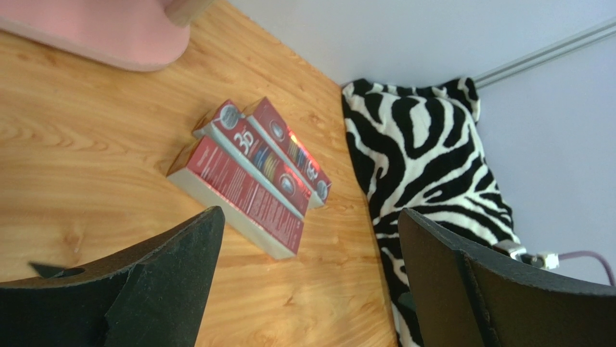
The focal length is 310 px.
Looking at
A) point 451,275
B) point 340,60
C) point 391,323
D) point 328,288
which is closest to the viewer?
point 451,275

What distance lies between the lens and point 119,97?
1.100 ft

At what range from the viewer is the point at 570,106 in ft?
2.477

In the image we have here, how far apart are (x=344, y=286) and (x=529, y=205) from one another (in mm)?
533

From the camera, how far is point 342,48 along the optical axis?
0.704 meters

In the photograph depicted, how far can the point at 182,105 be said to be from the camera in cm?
40.0

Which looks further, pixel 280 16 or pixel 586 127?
pixel 586 127

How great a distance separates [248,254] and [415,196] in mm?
433

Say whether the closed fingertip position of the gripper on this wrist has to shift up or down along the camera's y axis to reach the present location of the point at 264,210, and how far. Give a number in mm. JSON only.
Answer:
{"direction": "down", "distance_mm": 26}

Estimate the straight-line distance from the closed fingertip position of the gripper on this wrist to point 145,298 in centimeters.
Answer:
8.3

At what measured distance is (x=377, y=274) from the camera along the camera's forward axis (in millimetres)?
696

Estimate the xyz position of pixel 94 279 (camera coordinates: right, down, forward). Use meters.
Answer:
(-0.046, 0.022, 0.065)

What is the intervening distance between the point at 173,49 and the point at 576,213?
2.901 feet

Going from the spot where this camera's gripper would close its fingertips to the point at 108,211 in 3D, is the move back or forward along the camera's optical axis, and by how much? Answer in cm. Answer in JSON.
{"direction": "forward", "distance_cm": 14.4}

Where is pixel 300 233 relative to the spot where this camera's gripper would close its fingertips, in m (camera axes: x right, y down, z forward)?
(-0.016, 0.064, 0.305)

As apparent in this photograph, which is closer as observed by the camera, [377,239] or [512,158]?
[377,239]

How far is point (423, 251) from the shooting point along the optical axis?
118mm

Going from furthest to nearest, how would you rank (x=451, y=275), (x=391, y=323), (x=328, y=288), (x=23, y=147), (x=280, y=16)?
(x=391, y=323), (x=280, y=16), (x=328, y=288), (x=23, y=147), (x=451, y=275)

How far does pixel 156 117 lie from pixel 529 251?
851 mm

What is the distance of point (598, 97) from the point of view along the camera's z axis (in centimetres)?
72.7

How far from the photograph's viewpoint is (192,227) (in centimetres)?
11.2

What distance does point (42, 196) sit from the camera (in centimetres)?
25.7

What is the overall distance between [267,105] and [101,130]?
23.0cm

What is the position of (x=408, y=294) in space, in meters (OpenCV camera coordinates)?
(0.199, 0.245, 0.646)

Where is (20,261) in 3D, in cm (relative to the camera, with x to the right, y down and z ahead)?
(-22.2, 6.5, 23.6)

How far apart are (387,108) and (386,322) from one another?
0.491 metres
